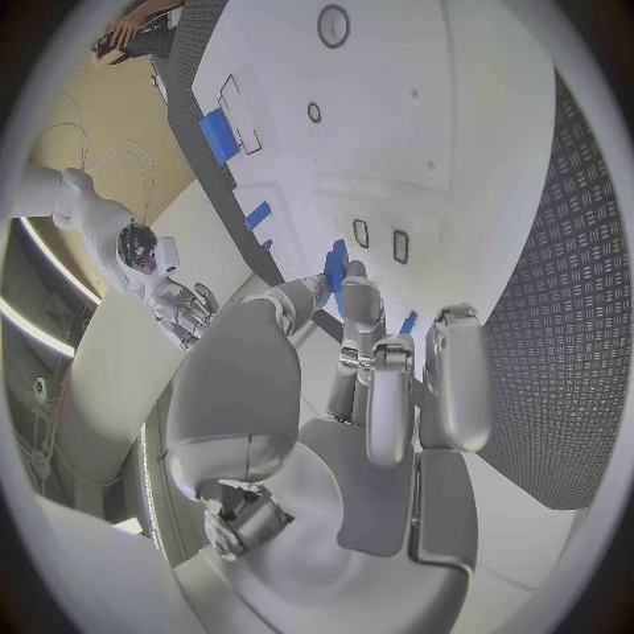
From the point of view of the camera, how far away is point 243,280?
127.3cm

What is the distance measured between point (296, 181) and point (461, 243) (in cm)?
16.0

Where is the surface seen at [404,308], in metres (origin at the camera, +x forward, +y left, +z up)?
(0.173, -0.089, 0.009)

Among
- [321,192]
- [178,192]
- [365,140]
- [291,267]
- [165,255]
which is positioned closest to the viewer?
[365,140]

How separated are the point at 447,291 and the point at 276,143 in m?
0.195

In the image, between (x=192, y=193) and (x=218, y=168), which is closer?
(x=218, y=168)

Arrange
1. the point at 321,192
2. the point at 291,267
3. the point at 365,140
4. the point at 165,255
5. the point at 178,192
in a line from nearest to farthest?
the point at 365,140, the point at 321,192, the point at 165,255, the point at 291,267, the point at 178,192

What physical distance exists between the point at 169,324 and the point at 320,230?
28.7 centimetres

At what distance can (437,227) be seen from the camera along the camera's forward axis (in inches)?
3.81

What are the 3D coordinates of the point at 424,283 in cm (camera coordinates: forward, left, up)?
(13.4, -8.8, 2.4)

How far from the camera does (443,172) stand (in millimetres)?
72

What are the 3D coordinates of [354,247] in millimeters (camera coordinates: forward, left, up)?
(168, -35, 56)

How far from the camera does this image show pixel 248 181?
0.768 ft

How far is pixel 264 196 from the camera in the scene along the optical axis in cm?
21.2

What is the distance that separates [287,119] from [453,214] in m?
0.146

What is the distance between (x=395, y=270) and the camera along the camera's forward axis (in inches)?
5.82

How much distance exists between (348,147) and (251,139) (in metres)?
0.108

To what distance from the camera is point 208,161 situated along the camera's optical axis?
0.294m

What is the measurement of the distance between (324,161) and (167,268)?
10.41 inches

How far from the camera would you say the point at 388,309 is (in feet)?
0.643

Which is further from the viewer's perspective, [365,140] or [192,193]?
[192,193]

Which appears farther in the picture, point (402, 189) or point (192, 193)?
point (192, 193)

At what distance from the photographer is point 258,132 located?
13.2cm
